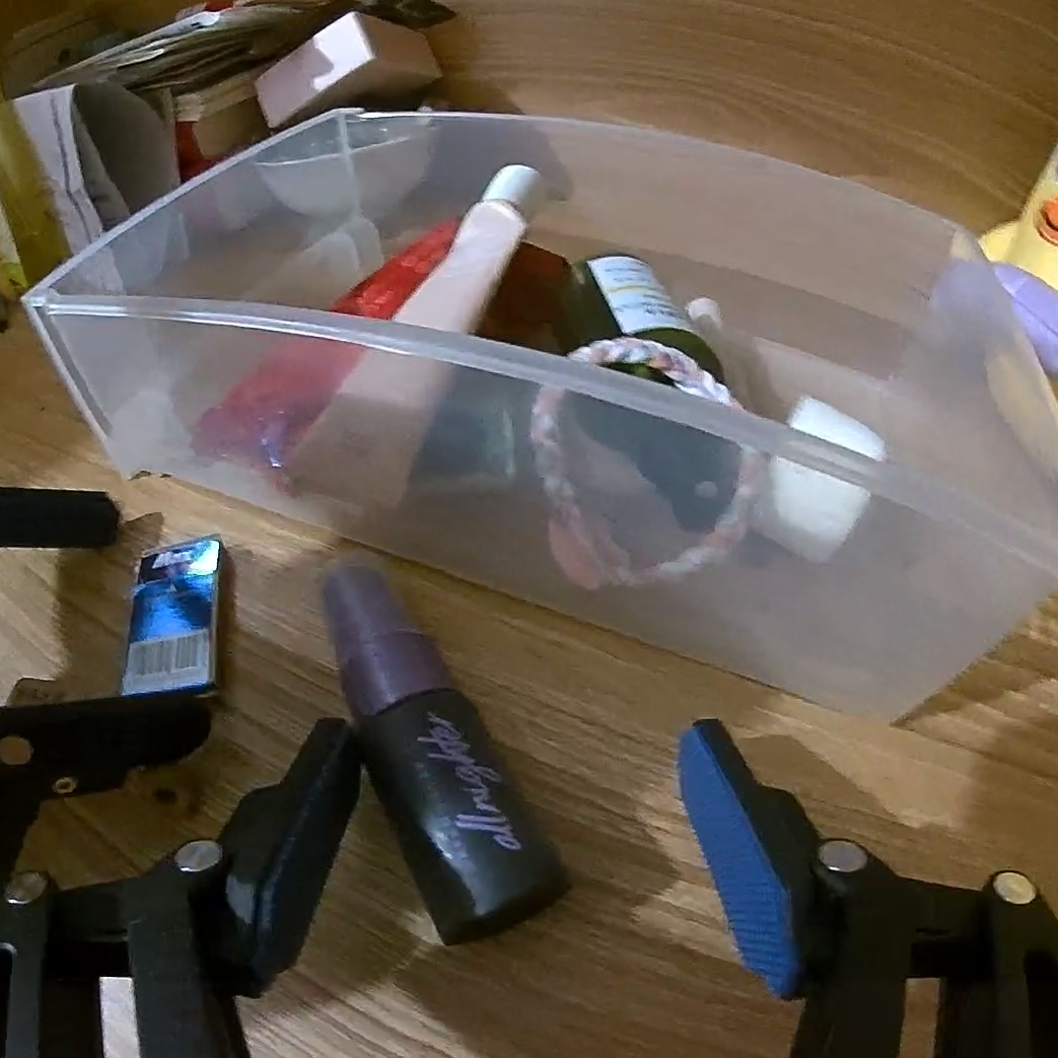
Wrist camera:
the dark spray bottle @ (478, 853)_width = 23 mm
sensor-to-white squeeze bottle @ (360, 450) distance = 130 mm
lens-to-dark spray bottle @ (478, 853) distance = 96 mm
